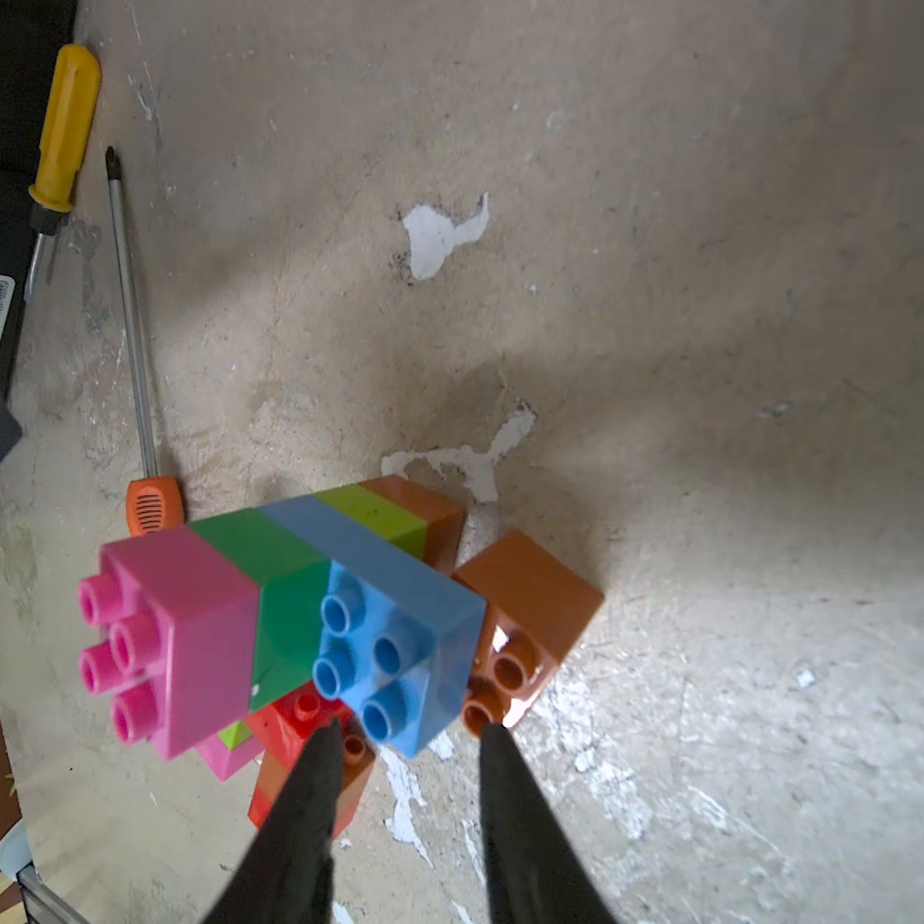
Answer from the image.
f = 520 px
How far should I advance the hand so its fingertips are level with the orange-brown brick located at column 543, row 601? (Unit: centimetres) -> 4.1 centimetres
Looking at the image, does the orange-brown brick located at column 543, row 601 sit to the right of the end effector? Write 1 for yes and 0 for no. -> 1
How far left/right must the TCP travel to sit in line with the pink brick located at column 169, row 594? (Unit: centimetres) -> Left 4.6 centimetres
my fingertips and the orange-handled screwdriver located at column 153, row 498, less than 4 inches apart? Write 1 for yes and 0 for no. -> 0
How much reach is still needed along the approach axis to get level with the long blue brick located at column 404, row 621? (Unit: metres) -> 0.021 metres
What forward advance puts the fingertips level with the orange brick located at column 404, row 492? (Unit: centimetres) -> 8.3 centimetres
